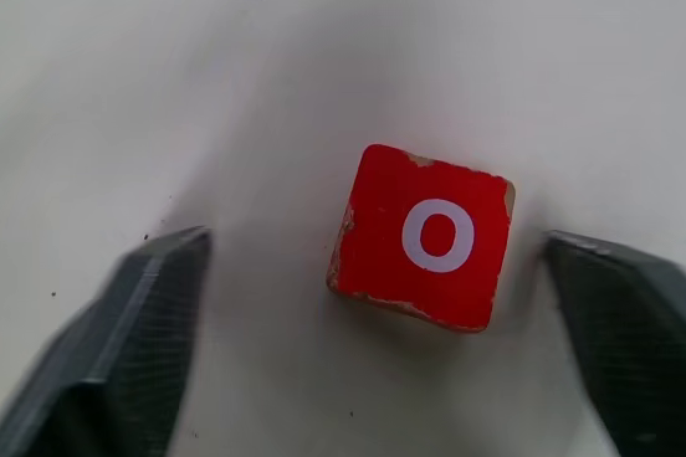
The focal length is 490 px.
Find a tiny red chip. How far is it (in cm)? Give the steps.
Pixel: (424, 231)
Edge pixels: (345, 215), (503, 260)
Size in pixels = sqrt((503 - 345)**2 + (260 - 215)**2) = 164 px
Physical size ~ 3.1 cm
Depth = focal length * physical size / size in pixels = 490 * 3.1 / 164 = 9.3 cm
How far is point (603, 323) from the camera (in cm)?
7.7
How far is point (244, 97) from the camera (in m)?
0.112
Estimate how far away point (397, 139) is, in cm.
11.0
